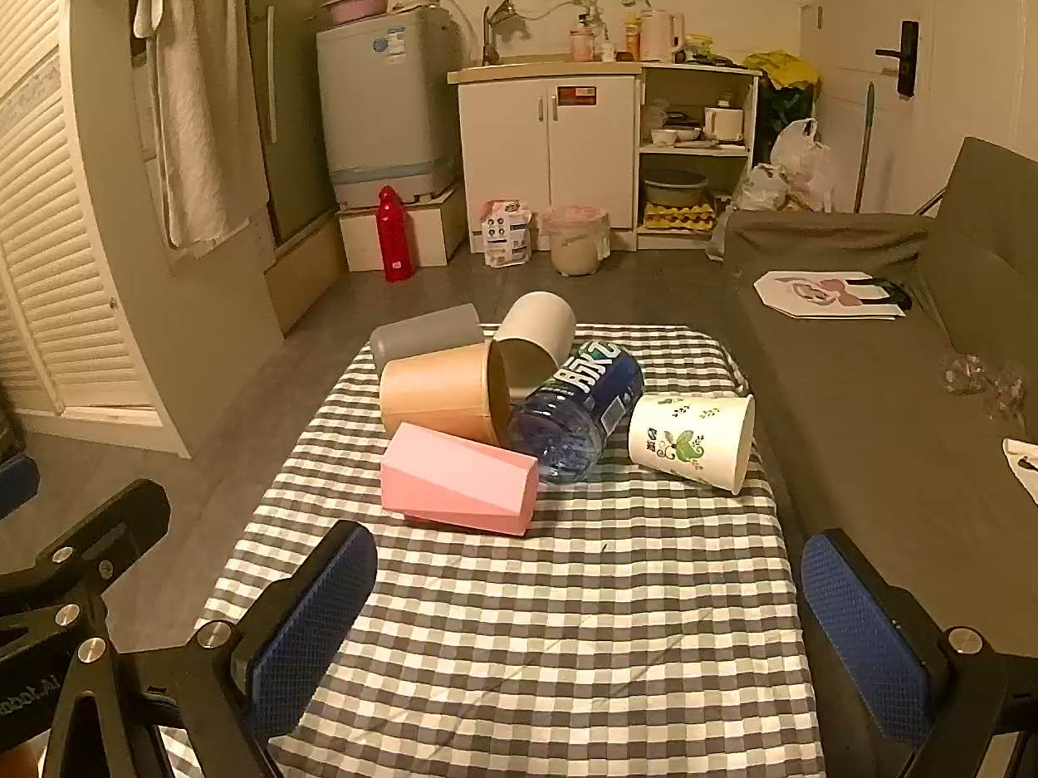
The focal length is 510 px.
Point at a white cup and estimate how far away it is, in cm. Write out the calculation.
Pixel: (700, 437)
Endpoints: (630, 433), (750, 446)
Size in the image = √((750 - 630)² + (446 - 433)²) = 121 px
Actual size ≈ 8.5 cm
Depth = focal length · actual size / size in the image = 510 · 8.5 / 121 = 35.8 cm
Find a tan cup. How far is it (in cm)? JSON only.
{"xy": [456, 393], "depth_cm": 35.7}
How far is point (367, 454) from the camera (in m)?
0.399
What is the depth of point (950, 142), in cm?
103.7
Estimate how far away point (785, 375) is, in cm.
84.4
